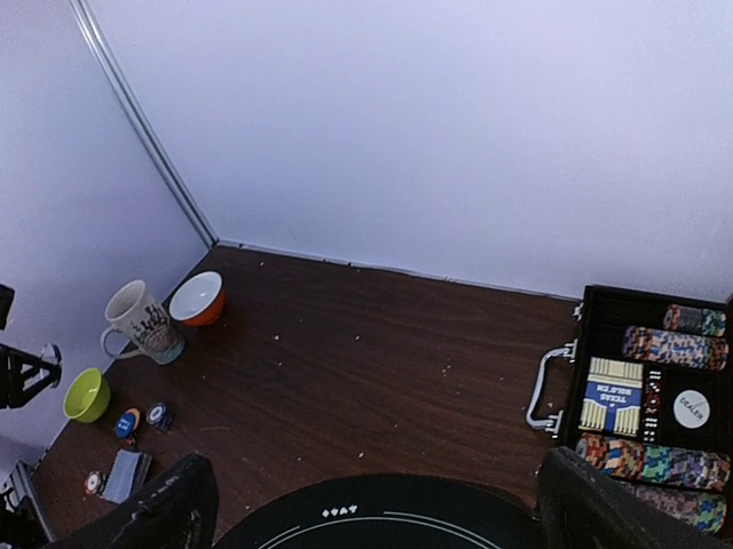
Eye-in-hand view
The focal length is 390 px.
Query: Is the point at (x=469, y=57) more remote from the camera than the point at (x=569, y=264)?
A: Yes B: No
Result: B
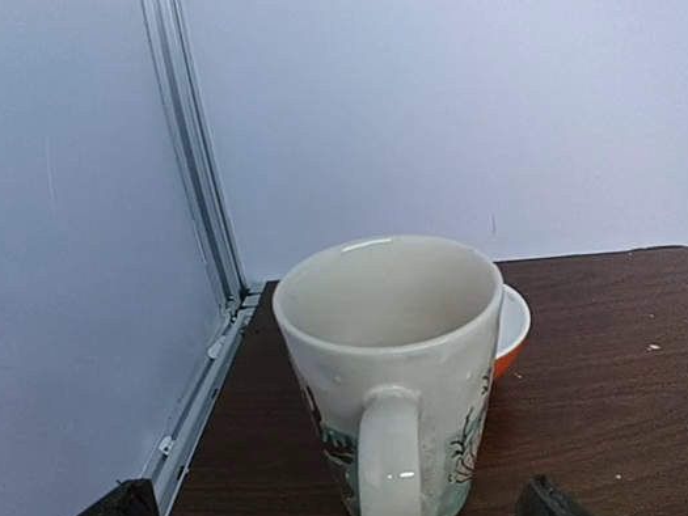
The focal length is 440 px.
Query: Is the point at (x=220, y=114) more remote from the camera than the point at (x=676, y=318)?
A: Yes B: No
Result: A
